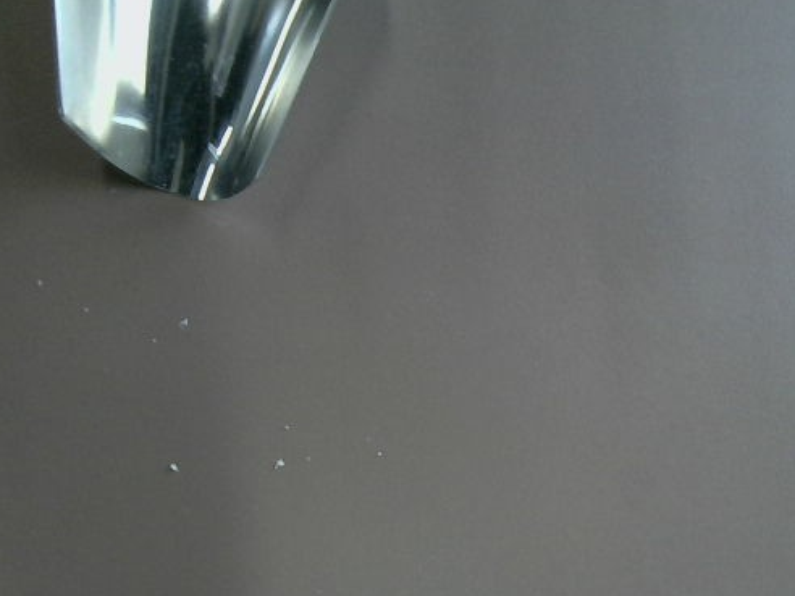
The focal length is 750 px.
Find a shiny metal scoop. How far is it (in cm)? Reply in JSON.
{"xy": [180, 83], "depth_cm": 25.6}
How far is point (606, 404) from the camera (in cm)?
30.2
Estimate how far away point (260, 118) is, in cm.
25.6
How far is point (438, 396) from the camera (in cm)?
29.5
